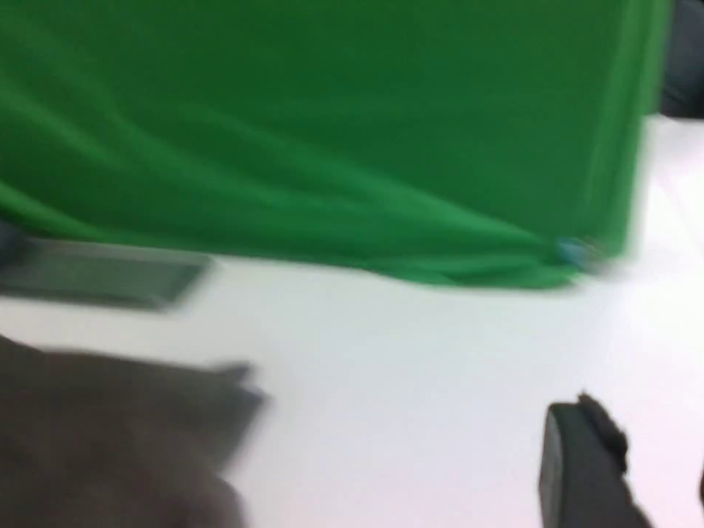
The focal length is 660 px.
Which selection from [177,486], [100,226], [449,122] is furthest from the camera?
[100,226]

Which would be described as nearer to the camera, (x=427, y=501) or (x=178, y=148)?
(x=427, y=501)

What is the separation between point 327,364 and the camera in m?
0.600

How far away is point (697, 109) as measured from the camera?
1.319 m

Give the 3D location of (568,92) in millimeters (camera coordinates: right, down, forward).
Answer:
(205, -163, 620)

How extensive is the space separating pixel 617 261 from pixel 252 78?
0.455 m

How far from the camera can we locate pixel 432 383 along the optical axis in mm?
573

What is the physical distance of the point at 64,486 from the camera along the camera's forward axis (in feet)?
1.461

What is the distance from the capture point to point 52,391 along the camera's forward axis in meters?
0.565

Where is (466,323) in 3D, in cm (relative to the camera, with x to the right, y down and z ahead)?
(11.3, 6.0, 65.4)

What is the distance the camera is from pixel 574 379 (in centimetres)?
57.4

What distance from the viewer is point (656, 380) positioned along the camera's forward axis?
0.570 m

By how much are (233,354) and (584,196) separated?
381 mm

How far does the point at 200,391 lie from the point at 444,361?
0.213 metres

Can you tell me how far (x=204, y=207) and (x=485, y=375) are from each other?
1.229 ft

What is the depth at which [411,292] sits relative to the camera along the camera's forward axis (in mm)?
707

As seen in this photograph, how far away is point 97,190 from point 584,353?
55.8 centimetres

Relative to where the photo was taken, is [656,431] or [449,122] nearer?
[656,431]

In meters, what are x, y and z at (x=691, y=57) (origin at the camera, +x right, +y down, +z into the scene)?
(0.638, -0.389, 1.219)

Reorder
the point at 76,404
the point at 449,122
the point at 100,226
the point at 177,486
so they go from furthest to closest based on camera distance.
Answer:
the point at 100,226 → the point at 449,122 → the point at 76,404 → the point at 177,486

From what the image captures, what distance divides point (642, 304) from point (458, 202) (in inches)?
8.70

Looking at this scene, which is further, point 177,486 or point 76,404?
point 76,404

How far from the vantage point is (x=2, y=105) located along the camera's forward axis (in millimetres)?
749
